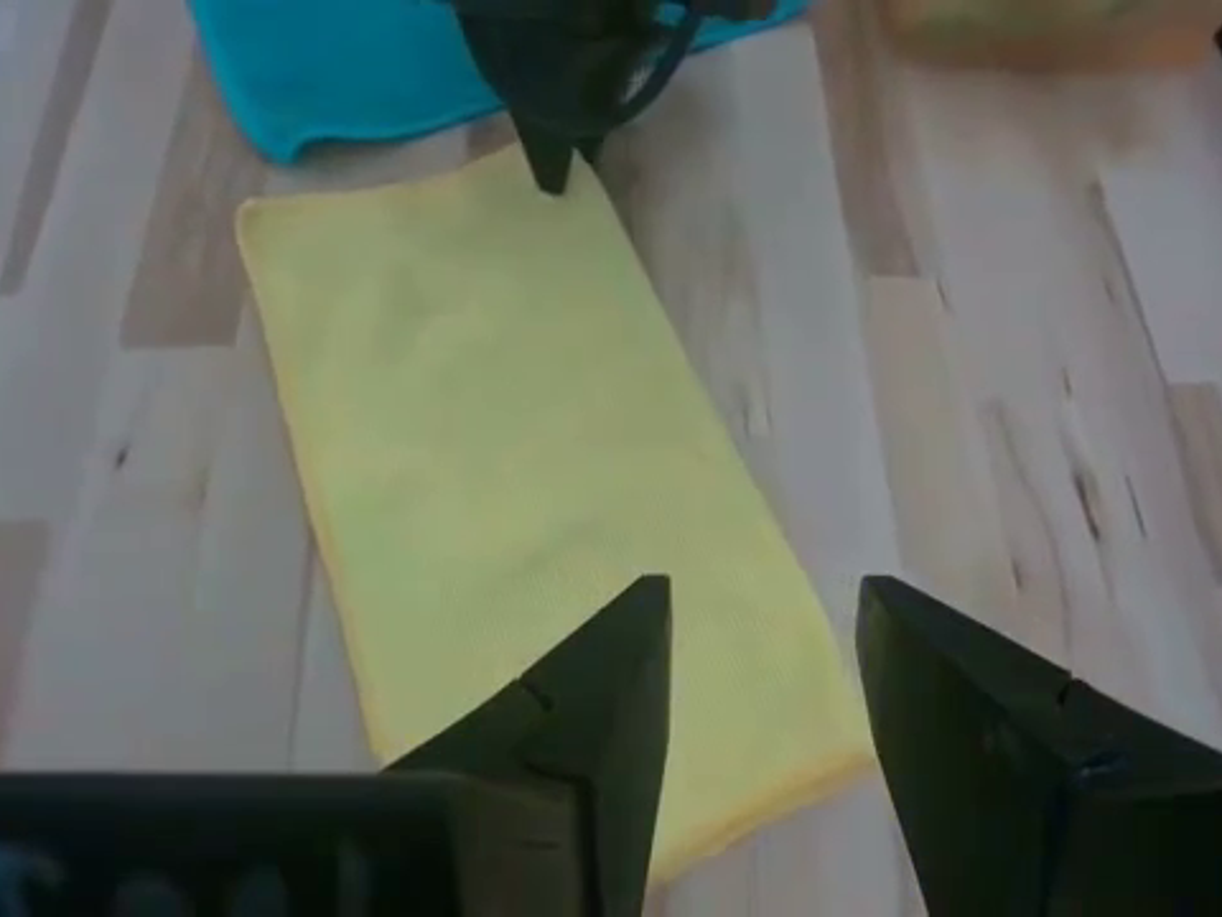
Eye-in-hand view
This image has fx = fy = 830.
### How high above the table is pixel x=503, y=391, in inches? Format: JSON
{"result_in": 0.0}

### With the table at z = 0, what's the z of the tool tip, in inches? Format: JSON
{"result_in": 7.5}

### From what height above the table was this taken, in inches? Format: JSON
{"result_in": 11.7}

